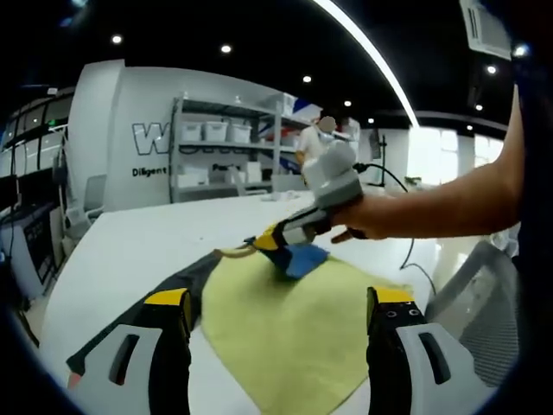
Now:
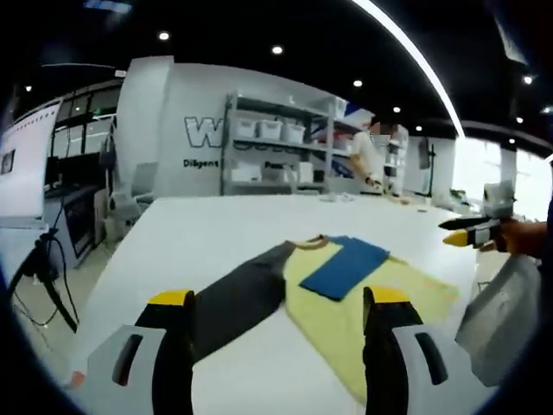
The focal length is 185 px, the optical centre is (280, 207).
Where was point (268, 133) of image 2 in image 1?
[213, 135]
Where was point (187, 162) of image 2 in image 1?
[136, 171]
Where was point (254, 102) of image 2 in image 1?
[201, 104]
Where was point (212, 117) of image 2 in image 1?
[159, 122]
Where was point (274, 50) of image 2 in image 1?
[223, 49]
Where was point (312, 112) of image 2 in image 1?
[259, 111]
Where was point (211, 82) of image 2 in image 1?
[159, 86]
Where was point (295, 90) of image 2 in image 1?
[243, 89]
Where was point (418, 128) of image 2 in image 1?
[370, 120]
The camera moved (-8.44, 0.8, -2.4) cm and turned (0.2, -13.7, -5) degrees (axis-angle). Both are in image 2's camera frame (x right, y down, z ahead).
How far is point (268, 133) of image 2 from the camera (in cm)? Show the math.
Match in image 1: (213, 135)
Lens distortion: too large to triangulate
Depth by eye ≈ 219.7 cm
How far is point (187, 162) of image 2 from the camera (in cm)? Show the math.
Match in image 1: (136, 171)
Lens distortion: too large to triangulate
Depth by eye ≈ 234.5 cm
